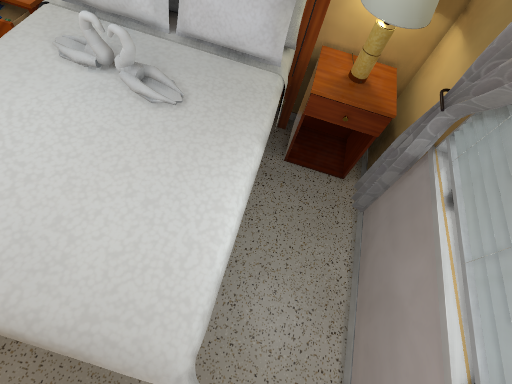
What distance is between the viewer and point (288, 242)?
6.163 feet

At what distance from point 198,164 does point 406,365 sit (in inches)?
44.52

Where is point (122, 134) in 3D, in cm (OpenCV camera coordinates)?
(-54.3, -23.4, 115.1)

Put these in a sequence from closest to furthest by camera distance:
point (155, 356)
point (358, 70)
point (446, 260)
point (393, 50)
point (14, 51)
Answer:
point (155, 356), point (446, 260), point (14, 51), point (358, 70), point (393, 50)

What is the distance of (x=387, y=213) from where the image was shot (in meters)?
1.632

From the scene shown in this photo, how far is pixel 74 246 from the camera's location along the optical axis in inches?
35.82

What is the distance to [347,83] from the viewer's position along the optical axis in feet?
5.459

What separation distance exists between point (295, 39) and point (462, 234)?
125.7 cm

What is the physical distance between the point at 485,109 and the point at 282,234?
1237mm

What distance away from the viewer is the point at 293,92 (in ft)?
6.715

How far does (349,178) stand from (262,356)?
1398 millimetres

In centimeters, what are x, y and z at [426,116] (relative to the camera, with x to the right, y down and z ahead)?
(80.5, -35.6, 133.7)

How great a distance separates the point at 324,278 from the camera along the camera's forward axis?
1.795 metres

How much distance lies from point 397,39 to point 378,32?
1.250 ft

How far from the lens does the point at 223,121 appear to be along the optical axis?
126.7 cm

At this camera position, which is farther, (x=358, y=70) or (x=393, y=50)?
(x=393, y=50)

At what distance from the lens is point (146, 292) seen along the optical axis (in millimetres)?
875

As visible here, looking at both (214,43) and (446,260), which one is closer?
(446,260)

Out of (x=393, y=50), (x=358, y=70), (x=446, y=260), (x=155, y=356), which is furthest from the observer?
(x=393, y=50)

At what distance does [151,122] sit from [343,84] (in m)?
1.107

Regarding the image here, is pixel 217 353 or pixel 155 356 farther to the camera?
pixel 217 353

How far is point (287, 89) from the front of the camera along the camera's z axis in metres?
2.044

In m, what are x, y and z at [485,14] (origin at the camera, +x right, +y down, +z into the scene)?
(1.057, -0.817, 1.304)
